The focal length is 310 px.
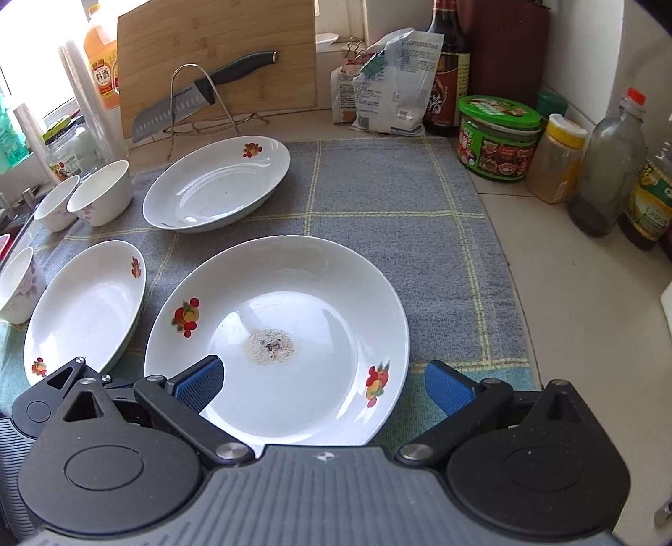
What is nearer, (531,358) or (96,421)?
(96,421)

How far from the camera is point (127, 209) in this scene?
0.373 m

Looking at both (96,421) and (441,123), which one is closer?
(96,421)

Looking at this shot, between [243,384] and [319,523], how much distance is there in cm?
17.6

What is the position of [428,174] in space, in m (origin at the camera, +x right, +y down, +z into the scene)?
(0.117, -0.129, 0.326)

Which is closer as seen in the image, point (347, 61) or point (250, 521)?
point (250, 521)

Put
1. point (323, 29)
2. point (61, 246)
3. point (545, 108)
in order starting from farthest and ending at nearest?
point (323, 29) > point (61, 246) > point (545, 108)

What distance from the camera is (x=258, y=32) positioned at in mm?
314

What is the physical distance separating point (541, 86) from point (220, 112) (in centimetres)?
47.2

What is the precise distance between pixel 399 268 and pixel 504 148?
19.2cm

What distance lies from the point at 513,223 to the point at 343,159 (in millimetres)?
212

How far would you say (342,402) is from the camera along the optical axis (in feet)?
0.611

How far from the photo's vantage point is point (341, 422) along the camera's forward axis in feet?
0.574

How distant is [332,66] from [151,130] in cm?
31.3

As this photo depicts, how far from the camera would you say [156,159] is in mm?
454

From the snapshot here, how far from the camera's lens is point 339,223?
292mm

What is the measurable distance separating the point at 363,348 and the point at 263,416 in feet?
0.262

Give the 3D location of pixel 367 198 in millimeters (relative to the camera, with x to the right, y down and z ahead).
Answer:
(43, -92, 312)

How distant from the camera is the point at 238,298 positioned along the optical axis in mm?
241

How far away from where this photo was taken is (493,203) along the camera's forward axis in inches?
11.49

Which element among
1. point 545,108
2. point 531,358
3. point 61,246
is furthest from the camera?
point 61,246

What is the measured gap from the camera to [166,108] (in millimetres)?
385

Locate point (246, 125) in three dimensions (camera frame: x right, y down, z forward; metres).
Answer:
(-0.135, -0.276, 0.472)
